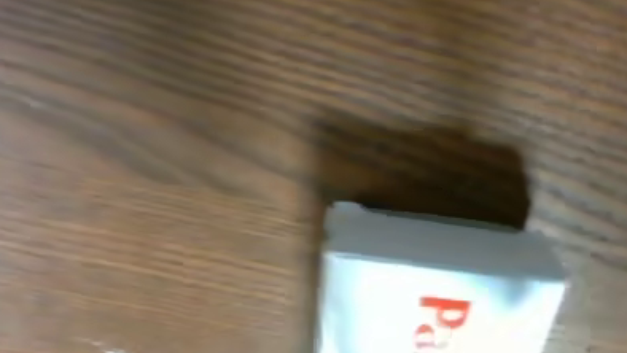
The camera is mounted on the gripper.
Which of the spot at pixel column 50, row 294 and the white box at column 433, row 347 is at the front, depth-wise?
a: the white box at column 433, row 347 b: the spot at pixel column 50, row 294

a

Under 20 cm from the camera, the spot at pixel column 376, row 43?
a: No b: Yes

b

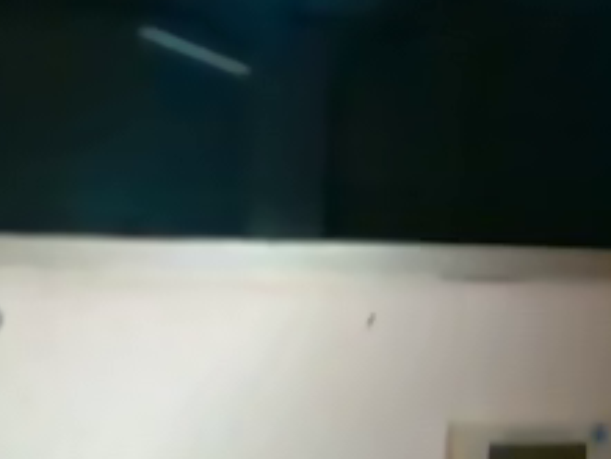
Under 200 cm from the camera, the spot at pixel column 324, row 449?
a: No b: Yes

b

